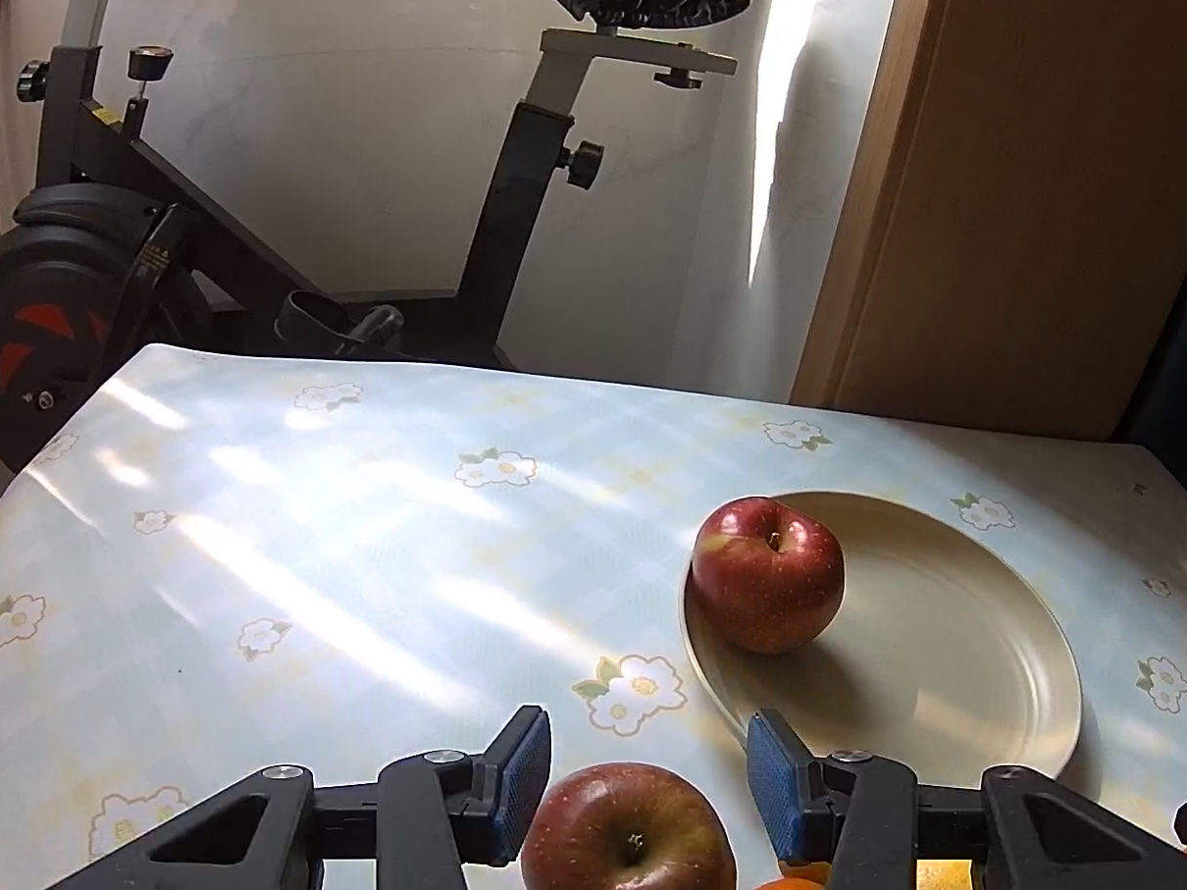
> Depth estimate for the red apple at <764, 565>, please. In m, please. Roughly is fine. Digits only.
0.29
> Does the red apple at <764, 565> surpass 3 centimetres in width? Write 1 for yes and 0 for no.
1
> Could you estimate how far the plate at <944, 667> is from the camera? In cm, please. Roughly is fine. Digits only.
33
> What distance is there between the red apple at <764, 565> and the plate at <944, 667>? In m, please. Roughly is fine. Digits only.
0.12
